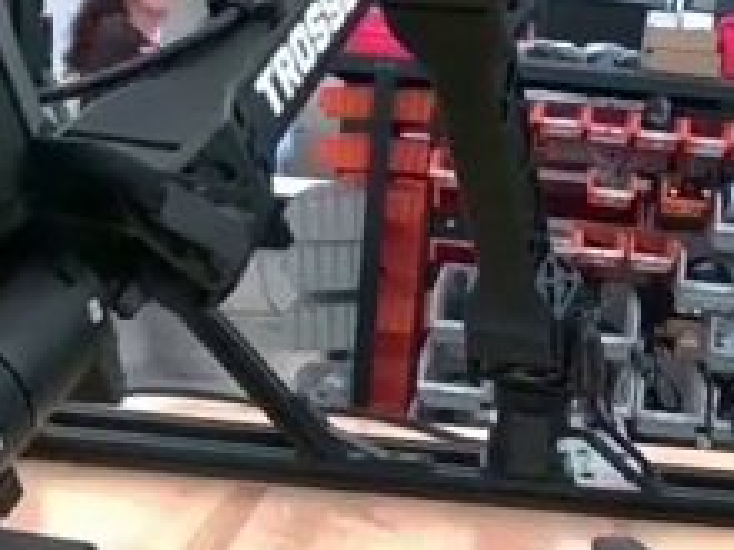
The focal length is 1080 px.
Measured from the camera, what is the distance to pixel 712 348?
2.188m

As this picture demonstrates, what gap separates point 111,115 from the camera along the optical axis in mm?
389

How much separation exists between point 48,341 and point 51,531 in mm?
361

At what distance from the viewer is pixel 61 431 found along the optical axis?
0.782 metres

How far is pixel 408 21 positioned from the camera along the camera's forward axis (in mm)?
575

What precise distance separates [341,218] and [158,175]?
2420 millimetres

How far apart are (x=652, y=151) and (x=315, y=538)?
5.654ft

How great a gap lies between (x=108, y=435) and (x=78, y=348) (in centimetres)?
46.6

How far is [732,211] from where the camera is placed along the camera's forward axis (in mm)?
2157

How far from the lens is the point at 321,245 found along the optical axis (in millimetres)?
2838

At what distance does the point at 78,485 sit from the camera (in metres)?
0.722

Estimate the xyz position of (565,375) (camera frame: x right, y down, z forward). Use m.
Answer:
(0.137, 0.069, 0.733)

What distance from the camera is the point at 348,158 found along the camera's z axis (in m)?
2.723

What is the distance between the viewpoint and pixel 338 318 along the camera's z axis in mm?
2824

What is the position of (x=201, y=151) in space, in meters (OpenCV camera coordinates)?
(-0.053, -0.040, 0.373)

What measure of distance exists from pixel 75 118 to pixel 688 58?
6.493ft

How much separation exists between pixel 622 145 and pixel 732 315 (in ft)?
1.361

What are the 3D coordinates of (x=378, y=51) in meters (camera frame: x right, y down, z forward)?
(0.036, -0.512, 2.605)
